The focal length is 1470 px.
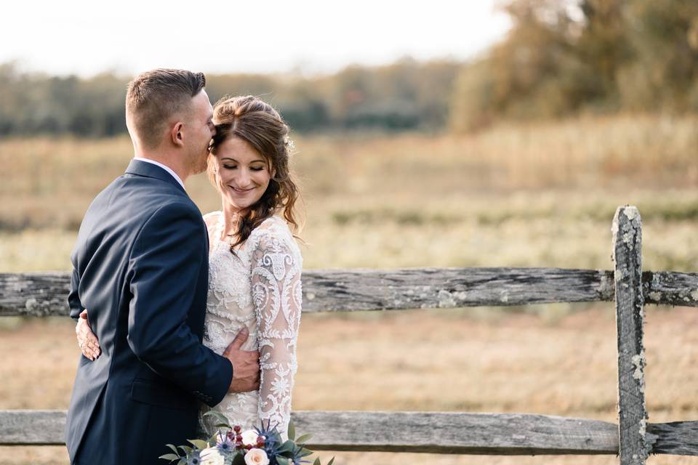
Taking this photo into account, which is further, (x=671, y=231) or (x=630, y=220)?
(x=671, y=231)

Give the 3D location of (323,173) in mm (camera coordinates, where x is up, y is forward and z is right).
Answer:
(2472, 61344, -1046)

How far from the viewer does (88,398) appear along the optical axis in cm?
546

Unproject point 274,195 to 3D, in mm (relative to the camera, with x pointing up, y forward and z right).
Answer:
(156, 6234, -316)

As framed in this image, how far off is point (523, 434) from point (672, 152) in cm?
4191

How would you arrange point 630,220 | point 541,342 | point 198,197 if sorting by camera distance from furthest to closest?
1. point 198,197
2. point 541,342
3. point 630,220

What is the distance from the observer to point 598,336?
789 inches

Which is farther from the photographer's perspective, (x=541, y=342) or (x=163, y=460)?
(x=541, y=342)

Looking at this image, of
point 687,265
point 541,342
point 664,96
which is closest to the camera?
point 541,342

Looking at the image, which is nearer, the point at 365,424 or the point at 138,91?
the point at 138,91

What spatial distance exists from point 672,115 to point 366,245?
2695 centimetres

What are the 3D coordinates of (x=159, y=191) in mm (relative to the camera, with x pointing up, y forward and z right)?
(149, 5316, -685)

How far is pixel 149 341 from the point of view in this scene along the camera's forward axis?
489cm

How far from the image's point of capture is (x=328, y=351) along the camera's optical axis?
65.6ft

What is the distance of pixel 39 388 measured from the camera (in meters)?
16.6

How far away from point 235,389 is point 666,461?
6096 millimetres

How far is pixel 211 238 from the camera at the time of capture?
6246 mm

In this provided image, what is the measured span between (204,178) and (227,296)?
162 ft

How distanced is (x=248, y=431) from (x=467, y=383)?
12264 millimetres

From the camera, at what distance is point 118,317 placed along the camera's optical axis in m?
5.18

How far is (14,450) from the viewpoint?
500 inches

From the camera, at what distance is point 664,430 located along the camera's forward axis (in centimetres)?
771

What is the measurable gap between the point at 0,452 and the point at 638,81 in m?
56.0
